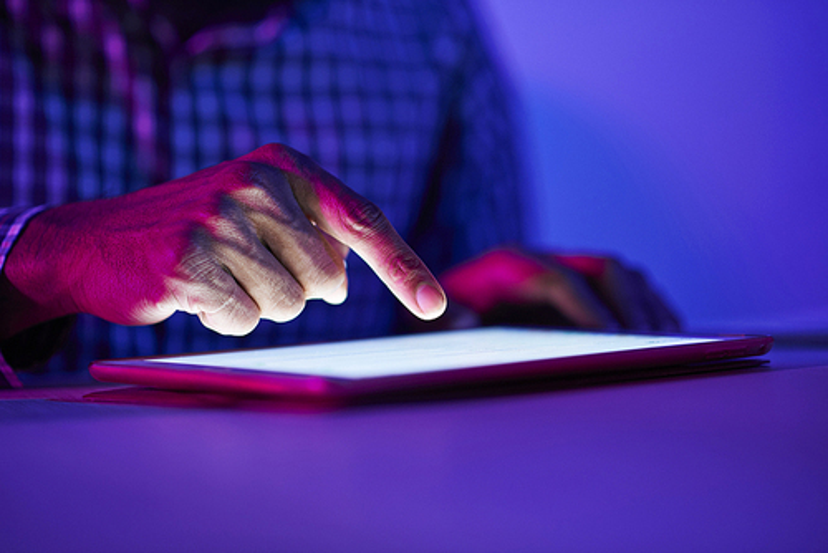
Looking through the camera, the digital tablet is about forty-two centimetres away.
